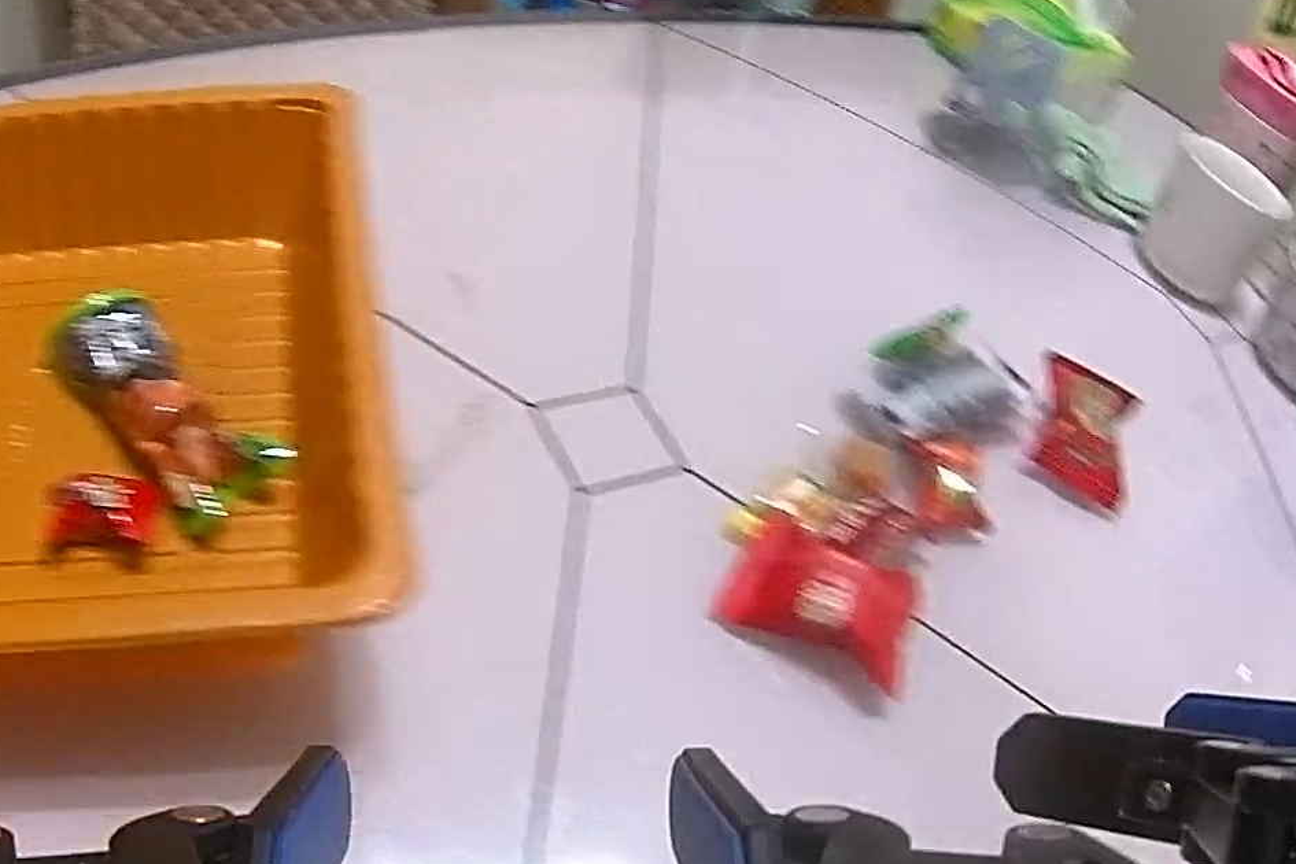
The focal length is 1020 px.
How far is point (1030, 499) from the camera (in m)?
0.407
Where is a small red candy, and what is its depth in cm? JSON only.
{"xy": [794, 583], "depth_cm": 33.4}
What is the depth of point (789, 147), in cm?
56.9
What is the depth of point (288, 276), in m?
0.423
